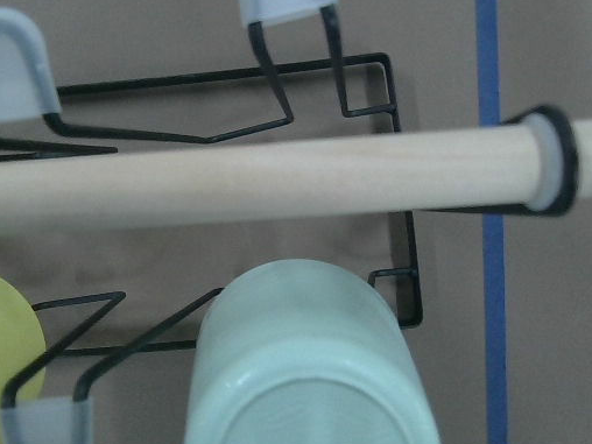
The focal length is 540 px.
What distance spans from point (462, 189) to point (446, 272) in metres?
0.186

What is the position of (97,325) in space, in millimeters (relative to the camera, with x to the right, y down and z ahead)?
(-102, 53, 275)

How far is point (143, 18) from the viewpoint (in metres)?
0.272

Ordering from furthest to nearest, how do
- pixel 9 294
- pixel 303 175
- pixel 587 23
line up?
pixel 587 23
pixel 9 294
pixel 303 175

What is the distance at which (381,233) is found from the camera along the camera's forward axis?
0.272 meters

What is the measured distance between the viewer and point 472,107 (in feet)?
0.888

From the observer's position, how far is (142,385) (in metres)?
0.278

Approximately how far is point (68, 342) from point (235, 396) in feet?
0.605

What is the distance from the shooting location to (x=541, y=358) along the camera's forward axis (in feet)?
0.899

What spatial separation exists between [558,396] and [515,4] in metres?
0.196

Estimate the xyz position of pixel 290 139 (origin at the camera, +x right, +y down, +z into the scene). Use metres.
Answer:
(-0.003, -0.042, 0.273)

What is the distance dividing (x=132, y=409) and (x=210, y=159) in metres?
0.222

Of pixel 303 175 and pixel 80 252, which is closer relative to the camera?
pixel 303 175

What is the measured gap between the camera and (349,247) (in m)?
0.272

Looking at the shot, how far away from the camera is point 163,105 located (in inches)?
10.76

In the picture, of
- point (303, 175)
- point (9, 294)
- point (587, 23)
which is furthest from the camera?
point (587, 23)

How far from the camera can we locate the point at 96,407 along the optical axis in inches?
10.97

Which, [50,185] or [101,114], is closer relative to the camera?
[50,185]

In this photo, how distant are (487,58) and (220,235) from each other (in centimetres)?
16.0

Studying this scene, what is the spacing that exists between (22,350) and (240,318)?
0.083 metres

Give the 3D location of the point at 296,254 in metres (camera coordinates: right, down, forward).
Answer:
(0.000, 0.016, 0.273)

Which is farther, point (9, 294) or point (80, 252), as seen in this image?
point (80, 252)

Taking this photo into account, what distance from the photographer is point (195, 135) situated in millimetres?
273
